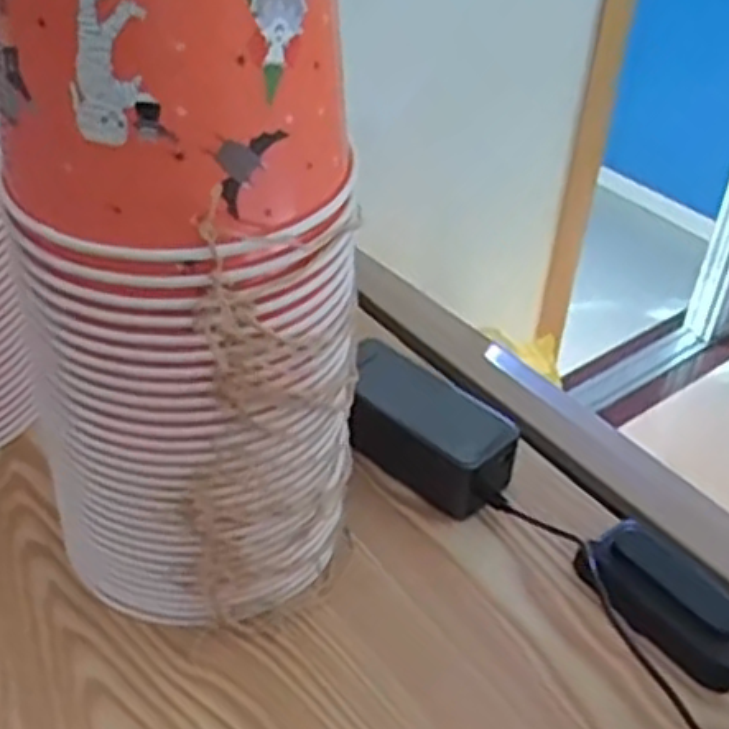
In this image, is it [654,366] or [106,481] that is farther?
[654,366]

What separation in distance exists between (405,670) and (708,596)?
16.9cm

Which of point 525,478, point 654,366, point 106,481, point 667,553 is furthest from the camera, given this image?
point 654,366

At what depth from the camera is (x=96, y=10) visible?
1.123 feet

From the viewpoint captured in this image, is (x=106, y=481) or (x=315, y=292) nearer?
(x=315, y=292)

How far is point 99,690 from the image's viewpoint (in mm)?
504

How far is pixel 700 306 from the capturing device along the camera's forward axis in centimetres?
199.6

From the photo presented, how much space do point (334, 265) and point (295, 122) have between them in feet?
0.259

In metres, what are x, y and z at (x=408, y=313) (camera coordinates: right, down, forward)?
(0.034, -0.040, 0.780)

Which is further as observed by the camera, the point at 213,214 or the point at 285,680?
the point at 285,680

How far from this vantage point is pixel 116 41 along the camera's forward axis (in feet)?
1.142

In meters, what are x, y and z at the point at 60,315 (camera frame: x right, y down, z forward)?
(-0.142, -0.023, 0.458)

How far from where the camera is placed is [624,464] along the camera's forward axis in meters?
0.665

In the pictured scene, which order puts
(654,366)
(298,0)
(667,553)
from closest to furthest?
(298,0) → (667,553) → (654,366)

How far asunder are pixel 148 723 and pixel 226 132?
0.298 meters

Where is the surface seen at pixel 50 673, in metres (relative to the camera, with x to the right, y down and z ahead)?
(-0.165, 0.162, 0.509)

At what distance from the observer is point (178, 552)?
19.93 inches

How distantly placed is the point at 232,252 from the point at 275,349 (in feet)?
0.174

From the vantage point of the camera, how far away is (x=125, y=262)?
39.6cm

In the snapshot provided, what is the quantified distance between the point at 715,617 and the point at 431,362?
11.02 inches

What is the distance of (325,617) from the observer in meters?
0.549

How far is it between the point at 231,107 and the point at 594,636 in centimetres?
34.9

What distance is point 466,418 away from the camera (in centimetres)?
63.5
